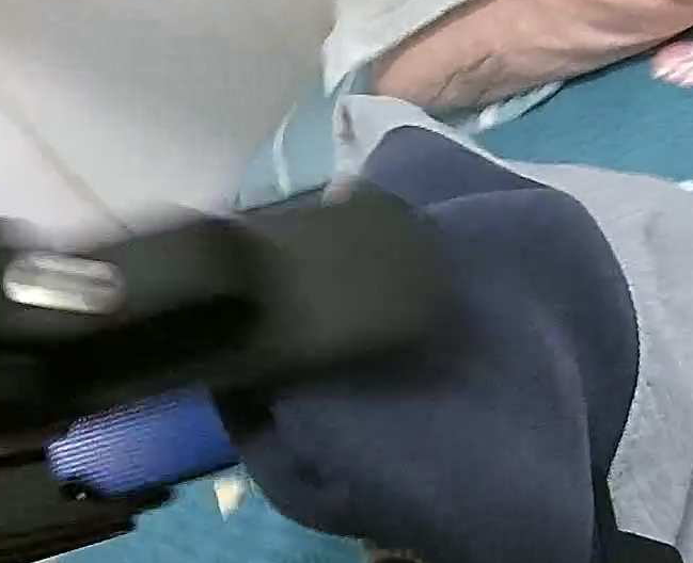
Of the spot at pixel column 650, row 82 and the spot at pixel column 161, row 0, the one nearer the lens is the spot at pixel column 650, row 82.
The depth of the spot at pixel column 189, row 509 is 51 cm.
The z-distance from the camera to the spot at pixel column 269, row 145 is 85 cm.
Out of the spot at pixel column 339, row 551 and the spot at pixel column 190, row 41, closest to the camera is the spot at pixel column 339, row 551.
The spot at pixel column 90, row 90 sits 80 cm from the camera.
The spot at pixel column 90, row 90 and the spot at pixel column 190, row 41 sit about 18 cm from each other.
